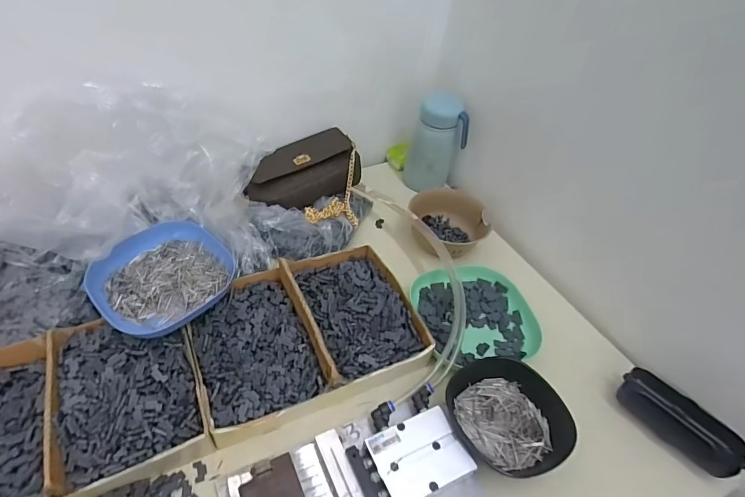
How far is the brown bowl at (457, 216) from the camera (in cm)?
59.4
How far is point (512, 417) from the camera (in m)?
0.392
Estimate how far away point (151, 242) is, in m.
0.465
